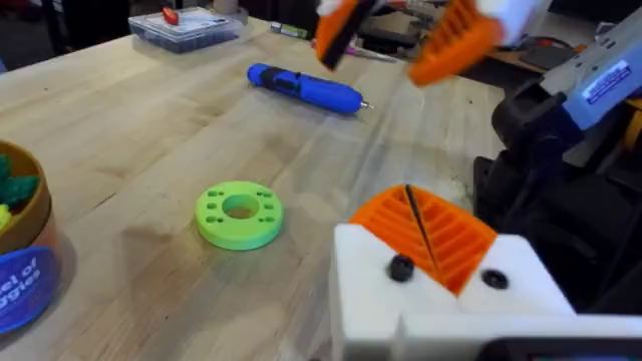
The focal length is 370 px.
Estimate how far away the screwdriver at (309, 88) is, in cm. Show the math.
Physical size ≈ 21.8 cm
Edge pixels: (249, 68), (367, 107)
Apparent size = √((367 − 249)² + (107 − 68)²) = 124 px
Distance from the camera = focal length × physical size ÷ apparent size = 370 × 21.8 ÷ 124 = 65.0 cm
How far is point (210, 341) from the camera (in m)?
0.281
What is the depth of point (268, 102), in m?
0.613
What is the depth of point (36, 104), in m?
0.493
